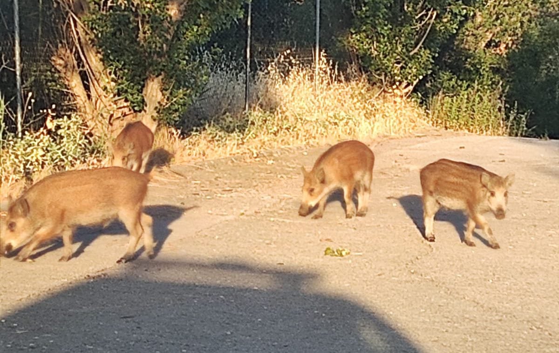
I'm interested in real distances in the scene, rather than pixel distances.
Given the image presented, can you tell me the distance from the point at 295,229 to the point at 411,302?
2.88 metres

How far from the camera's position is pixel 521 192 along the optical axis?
1229 cm

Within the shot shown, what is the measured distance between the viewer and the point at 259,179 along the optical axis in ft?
42.2

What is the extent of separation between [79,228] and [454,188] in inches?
157

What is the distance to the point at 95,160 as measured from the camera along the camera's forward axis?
12.5m

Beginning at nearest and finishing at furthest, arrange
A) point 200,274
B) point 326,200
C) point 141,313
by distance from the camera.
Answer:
point 141,313
point 200,274
point 326,200

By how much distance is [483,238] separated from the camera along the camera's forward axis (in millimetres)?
9531

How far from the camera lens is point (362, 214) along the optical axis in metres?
10.5

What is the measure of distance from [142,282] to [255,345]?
5.87 ft

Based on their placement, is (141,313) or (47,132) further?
(47,132)

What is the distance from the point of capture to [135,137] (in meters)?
11.8

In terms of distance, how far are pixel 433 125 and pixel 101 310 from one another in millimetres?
17112

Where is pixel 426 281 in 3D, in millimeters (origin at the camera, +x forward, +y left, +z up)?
(7621, -1279, -907)

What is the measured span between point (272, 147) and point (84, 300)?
9669 millimetres

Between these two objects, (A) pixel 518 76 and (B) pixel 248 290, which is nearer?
(B) pixel 248 290

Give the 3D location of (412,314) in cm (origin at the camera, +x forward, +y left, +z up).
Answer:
(662, -101, -104)

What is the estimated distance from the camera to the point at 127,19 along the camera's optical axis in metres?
12.8

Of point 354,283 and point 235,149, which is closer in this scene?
point 354,283

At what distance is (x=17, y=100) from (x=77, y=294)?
5.90 metres

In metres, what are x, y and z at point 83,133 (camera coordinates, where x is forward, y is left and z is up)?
(13.23, 2.95, 0.64)

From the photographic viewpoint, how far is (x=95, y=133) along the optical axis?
13508mm

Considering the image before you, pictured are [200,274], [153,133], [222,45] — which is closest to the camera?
[200,274]

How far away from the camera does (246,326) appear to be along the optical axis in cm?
617
